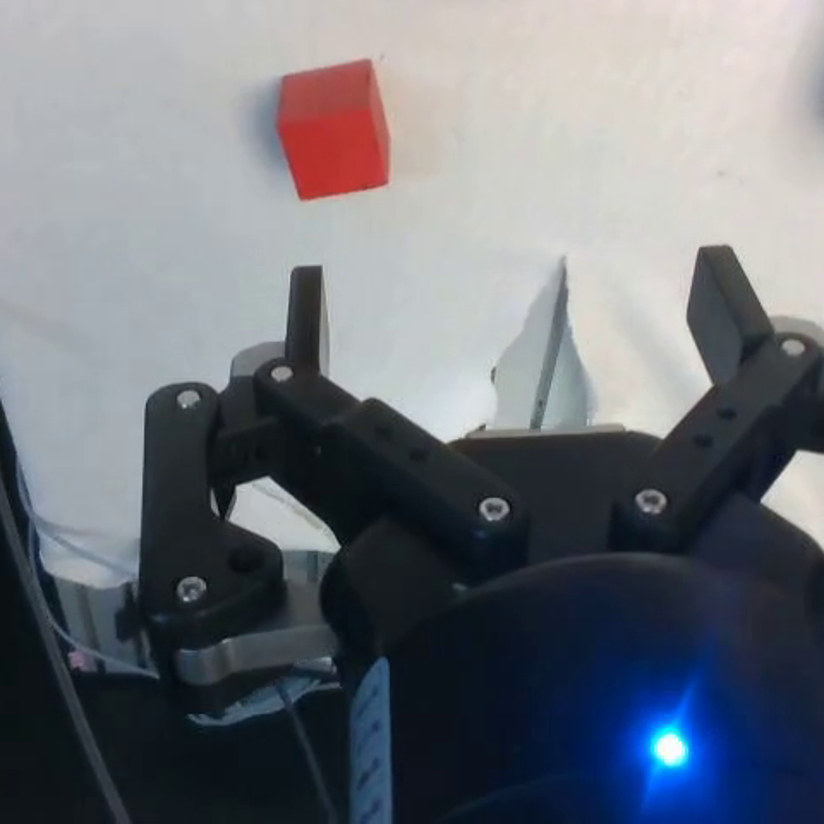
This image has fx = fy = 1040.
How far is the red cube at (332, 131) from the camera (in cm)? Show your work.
True size ≈ 6.5 cm
Endpoints: (321, 70), (344, 193)
Size in the image = √((344 − 321)² + (193 − 70)²) = 125 px
Distance = focal length × true size ÷ size in the image = 1040 × 6.5 ÷ 125 = 54.1 cm
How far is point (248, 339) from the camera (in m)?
0.699
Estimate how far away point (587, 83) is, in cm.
56.2
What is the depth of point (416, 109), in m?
0.576
